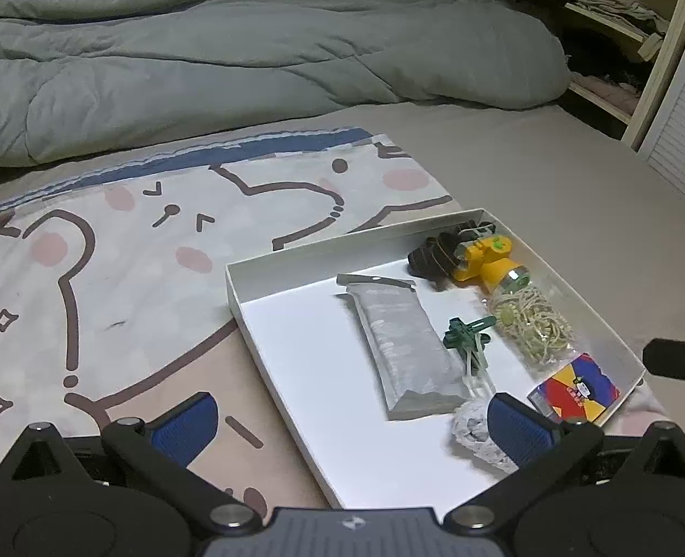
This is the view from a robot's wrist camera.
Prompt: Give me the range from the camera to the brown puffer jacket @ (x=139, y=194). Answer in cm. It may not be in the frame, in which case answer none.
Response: none

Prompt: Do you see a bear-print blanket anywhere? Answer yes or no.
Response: Yes

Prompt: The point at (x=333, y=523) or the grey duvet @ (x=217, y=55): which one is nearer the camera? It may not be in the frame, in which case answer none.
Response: The point at (x=333, y=523) is closer.

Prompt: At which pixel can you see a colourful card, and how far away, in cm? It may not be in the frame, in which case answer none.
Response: (x=578, y=386), 32.3 cm

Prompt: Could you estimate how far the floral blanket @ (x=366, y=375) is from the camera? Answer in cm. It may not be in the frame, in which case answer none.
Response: none

